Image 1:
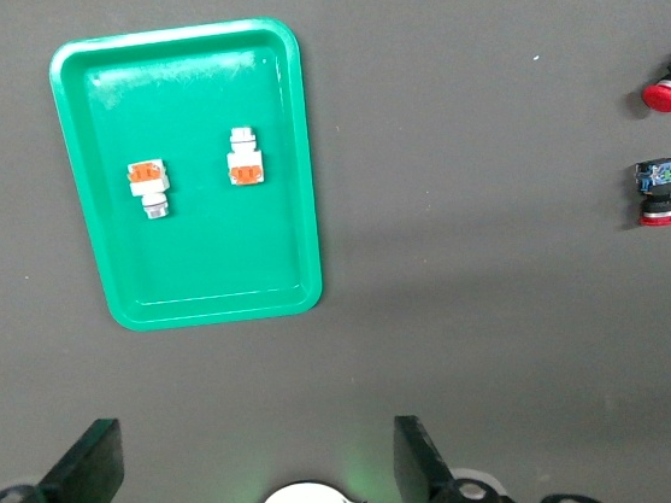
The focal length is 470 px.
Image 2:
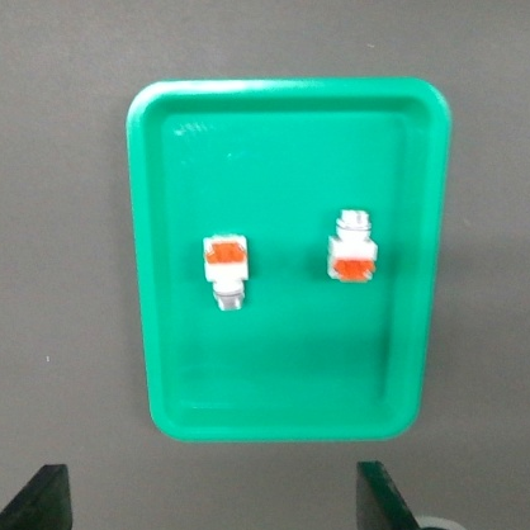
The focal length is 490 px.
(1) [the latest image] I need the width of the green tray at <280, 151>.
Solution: 26.4cm.
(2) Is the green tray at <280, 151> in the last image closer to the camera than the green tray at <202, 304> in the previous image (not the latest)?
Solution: Yep.
